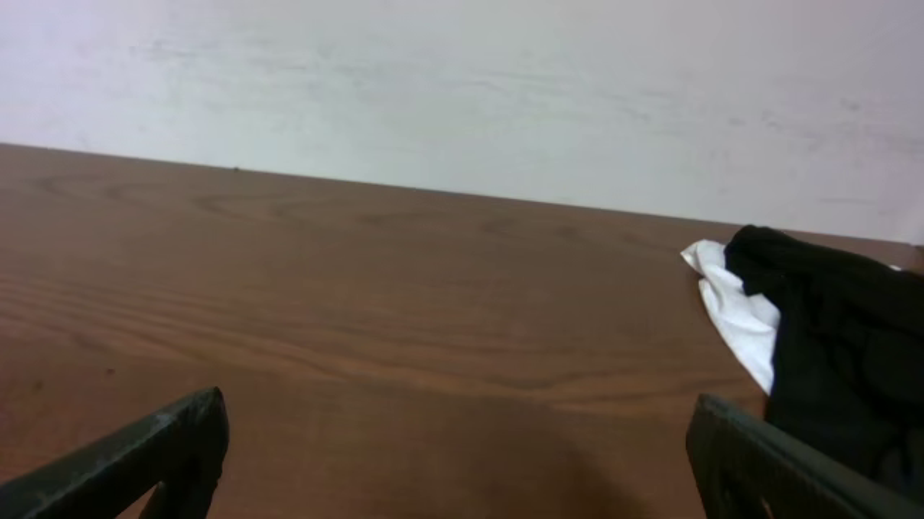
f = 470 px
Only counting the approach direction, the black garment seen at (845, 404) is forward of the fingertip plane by 7.2in.
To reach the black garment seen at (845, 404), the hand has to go right.
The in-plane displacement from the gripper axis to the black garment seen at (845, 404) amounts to 10.6in to the right and 6.2in down.
